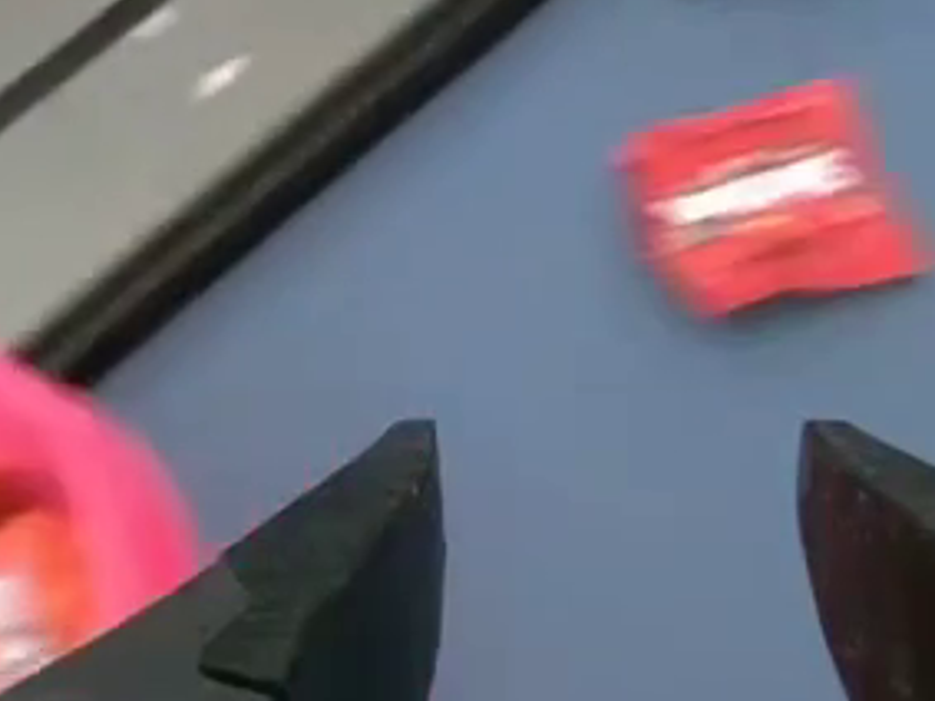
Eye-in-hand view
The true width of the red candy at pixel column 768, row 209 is 7.9 cm.
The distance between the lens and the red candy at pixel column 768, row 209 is 32.3 cm.
